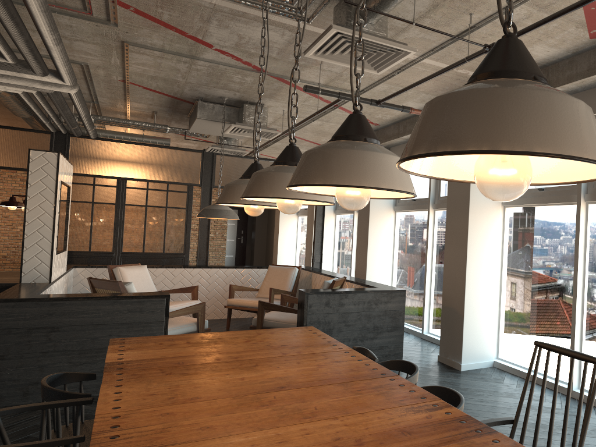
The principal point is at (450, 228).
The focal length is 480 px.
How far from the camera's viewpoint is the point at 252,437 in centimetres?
151

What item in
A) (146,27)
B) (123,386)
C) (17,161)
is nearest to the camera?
(123,386)

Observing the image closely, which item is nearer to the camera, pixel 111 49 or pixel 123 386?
pixel 123 386

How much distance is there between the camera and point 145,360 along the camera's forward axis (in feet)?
7.60

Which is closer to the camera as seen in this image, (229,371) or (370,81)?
(229,371)

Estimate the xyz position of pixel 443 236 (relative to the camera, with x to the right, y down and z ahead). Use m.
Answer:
(-0.12, 0.11, 6.76)

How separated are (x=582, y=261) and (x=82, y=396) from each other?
3.82 meters

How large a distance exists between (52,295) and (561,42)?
465 cm

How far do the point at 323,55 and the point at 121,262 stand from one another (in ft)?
23.4

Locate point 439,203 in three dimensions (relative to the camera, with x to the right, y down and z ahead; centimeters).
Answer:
(-17, -35, 687)

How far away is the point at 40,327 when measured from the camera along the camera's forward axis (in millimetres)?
3803

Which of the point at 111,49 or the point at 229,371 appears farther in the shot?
the point at 111,49

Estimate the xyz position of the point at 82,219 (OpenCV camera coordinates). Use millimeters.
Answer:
(-6201, -155, 8131)

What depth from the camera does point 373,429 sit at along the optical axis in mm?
1624

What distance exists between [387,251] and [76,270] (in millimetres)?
4291

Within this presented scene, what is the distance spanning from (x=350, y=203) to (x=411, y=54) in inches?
92.3

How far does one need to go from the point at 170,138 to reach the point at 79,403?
28.3 ft

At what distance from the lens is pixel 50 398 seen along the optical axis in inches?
80.7

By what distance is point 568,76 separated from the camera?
4.34 metres

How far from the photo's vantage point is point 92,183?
8194 millimetres

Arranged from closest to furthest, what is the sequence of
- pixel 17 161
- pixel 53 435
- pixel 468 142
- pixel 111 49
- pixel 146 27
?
pixel 468 142, pixel 53 435, pixel 146 27, pixel 111 49, pixel 17 161

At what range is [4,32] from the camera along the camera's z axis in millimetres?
4337

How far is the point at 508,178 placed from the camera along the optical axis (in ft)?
2.54
